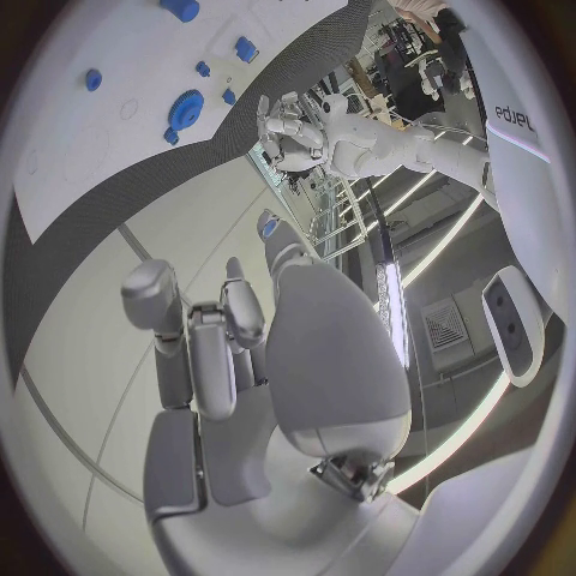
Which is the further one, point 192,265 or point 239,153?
point 192,265

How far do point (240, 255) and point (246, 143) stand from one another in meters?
0.912

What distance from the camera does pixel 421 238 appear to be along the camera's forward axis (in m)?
2.518

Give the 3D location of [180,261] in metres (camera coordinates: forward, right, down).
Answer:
(1.041, -0.749, -0.160)

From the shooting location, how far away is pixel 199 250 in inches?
45.35

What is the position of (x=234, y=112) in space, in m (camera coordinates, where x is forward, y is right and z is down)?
(0.302, -0.121, -0.352)

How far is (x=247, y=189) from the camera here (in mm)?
1342

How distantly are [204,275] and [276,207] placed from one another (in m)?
0.828

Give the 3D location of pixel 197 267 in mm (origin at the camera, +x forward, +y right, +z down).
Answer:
(1173, -676, -134)

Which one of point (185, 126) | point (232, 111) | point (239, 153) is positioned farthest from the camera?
point (239, 153)

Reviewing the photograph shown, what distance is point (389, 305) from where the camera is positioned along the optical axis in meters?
0.595

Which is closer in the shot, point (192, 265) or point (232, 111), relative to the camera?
point (232, 111)

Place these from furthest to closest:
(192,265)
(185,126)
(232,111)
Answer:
(192,265)
(232,111)
(185,126)

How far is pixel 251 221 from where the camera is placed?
1.456 metres

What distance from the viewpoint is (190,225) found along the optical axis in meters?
1.034

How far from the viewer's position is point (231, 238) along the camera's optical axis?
4.464 feet

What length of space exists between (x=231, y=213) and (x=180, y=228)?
450 millimetres

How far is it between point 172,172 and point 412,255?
12.063 feet

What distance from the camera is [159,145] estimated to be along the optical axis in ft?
0.622

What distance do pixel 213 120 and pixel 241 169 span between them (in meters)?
1.118

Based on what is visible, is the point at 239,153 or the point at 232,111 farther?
the point at 239,153

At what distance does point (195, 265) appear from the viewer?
115.0 cm

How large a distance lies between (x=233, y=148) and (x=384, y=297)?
0.785 m
